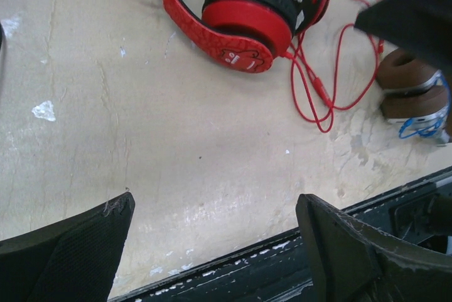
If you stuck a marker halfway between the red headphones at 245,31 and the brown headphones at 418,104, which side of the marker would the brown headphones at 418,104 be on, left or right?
Right.
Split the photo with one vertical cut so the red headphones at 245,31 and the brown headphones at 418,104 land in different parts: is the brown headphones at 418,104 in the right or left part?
Right.
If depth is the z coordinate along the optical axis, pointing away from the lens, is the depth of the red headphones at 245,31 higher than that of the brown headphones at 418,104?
No.
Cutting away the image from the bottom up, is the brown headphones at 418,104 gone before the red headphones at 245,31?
Yes.
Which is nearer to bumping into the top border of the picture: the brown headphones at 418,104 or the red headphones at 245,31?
The red headphones.
